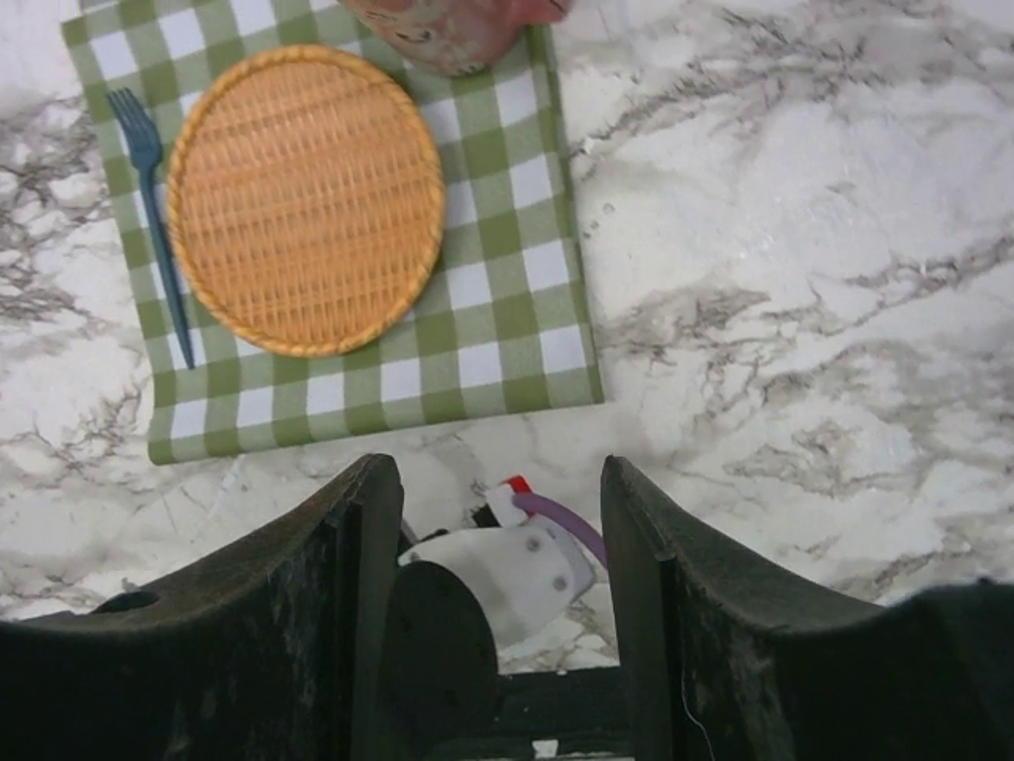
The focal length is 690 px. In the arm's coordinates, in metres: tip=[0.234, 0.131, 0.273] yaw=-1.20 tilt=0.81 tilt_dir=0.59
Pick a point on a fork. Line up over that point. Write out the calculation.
Fork: at (141, 133)
Spot straight below the gripper: (615, 376)
Error right in the picture ≈ -0.302 m
Error up in the picture ≈ 0.156 m
Picture right, in the arm's axes = (cos(yaw), sin(yaw)) = (cos(-1.20), sin(-1.20)) = (0.362, -0.932)
Picture up, in the arm's axes = (-sin(yaw), cos(yaw)) = (0.932, 0.362)
Move = error right * picture right + error up * picture up = -0.302 * (0.362, -0.932) + 0.156 * (0.932, 0.362) = (0.036, 0.338) m
Goal = tip + move = (0.234, 0.131) + (0.036, 0.338) = (0.270, 0.469) m
Distance to move = sqrt(0.036^2 + 0.338^2) = 0.340 m
Lined up before the move (within 0.02 m)? 0.340 >= 0.02, so no
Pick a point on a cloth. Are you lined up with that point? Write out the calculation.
Cloth: at (482, 355)
Spot straight below the gripper: (615, 376)
Error right in the picture ≈ -0.077 m
Error up in the picture ≈ 0.013 m
Picture right, in the arm's axes = (cos(yaw), sin(yaw)) = (cos(-1.20), sin(-1.20)) = (0.362, -0.932)
Picture up, in the arm's axes = (-sin(yaw), cos(yaw)) = (0.932, 0.362)
Move = error right * picture right + error up * picture up = -0.077 * (0.362, -0.932) + 0.013 * (0.932, 0.362) = (-0.016, 0.076) m
Goal = tip + move = (0.234, 0.131) + (-0.016, 0.076) = (0.218, 0.207) m
Distance to move = sqrt((-0.016)^2 + 0.076^2) = 0.078 m
Lined up (within 0.02 m)? 0.078 >= 0.02, so no
